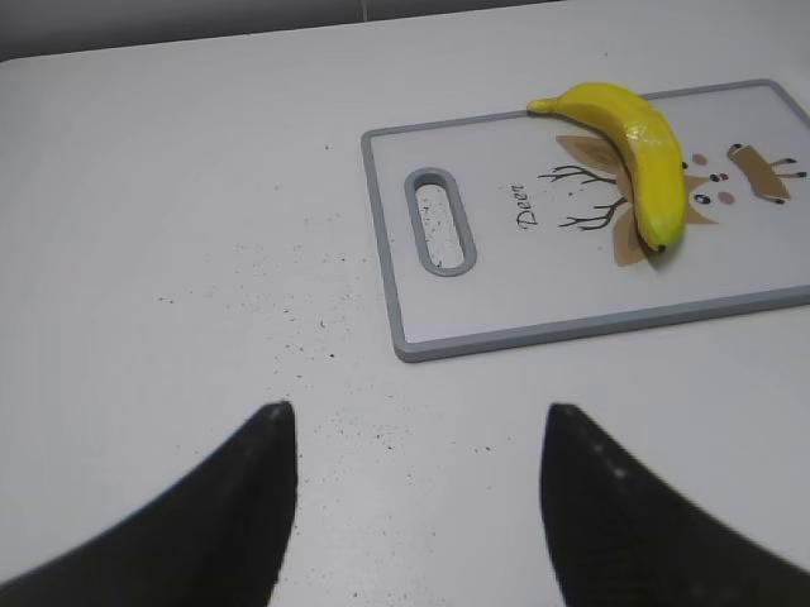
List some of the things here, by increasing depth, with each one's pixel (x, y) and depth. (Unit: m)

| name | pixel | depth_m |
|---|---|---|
| white cutting board | [534, 278] | 0.428 |
| yellow banana | [651, 152] | 0.452 |

